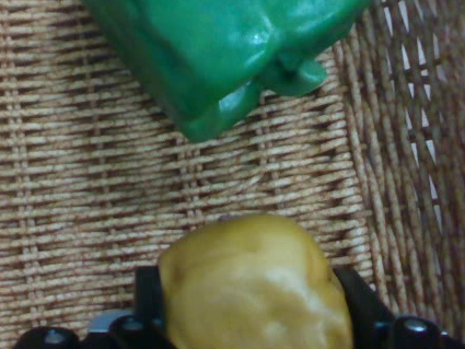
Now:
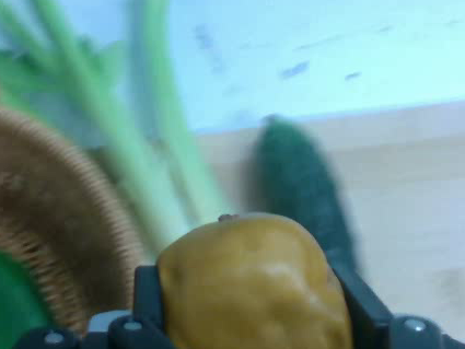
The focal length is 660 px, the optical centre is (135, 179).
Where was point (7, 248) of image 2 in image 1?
out of view
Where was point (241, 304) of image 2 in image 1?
moved
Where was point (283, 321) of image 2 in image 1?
moved
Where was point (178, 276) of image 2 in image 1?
moved
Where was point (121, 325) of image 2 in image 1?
on the gripper
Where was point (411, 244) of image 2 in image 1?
out of view
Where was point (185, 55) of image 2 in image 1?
out of view
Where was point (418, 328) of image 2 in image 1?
on the gripper
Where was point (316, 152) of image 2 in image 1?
out of view
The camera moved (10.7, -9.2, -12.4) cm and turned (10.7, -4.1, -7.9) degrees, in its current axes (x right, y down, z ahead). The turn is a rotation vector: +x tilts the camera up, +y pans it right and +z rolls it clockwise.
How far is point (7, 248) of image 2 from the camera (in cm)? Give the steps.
Same point in image 1: out of view, so can't triangulate
Depth ≈ 37.2 cm
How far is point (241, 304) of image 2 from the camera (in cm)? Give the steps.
Same point in image 1: it moved, so can't triangulate
Depth ≈ 14.8 cm
